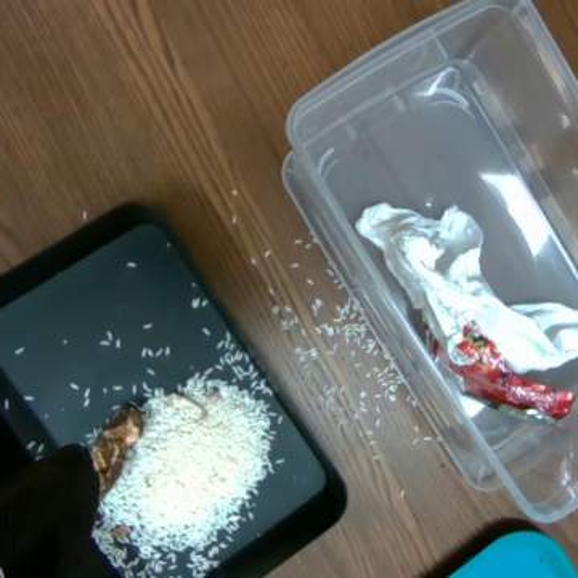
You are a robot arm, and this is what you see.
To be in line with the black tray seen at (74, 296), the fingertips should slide 20 centimetres left.
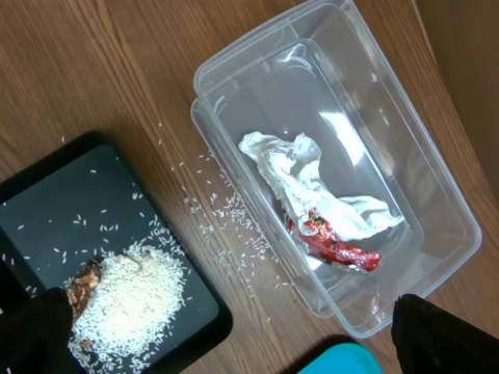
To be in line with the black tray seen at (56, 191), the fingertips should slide 20 centimetres left.
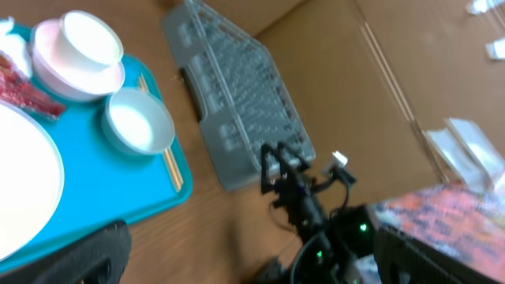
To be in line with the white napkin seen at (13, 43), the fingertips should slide 31 centimetres left.
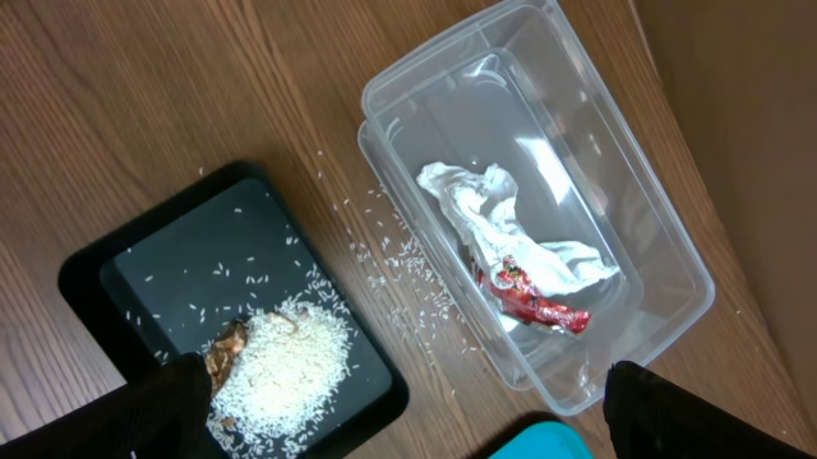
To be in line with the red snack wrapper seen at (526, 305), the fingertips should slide 11 centimetres right.
